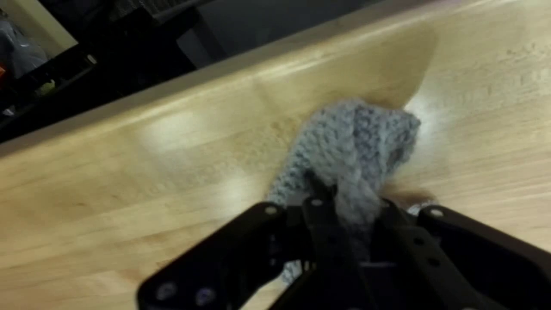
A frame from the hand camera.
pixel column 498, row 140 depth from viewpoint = 6.0 inches
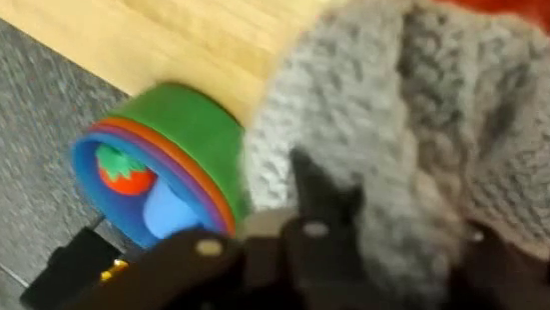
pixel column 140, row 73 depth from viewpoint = 19.7 inches
